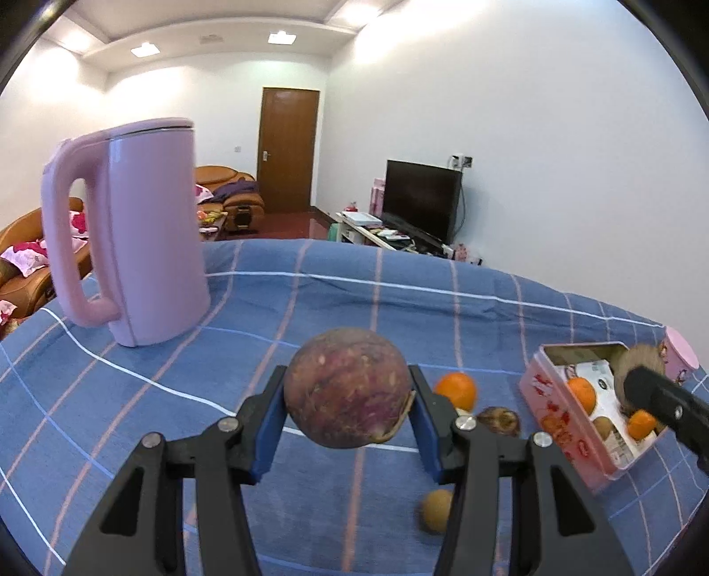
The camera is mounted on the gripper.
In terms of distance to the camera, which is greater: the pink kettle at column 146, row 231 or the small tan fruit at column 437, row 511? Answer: The pink kettle, it's more distant.
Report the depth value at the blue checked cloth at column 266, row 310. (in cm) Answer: 29.0 centimeters or so.
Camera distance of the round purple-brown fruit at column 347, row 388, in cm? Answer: About 8.3 centimeters.
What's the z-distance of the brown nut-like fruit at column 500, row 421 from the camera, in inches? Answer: The camera is 6.5 inches from the brown nut-like fruit at column 500, row 421.
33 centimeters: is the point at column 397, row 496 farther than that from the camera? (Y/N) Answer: N
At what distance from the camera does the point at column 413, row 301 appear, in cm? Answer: It's 28.6 centimeters away.
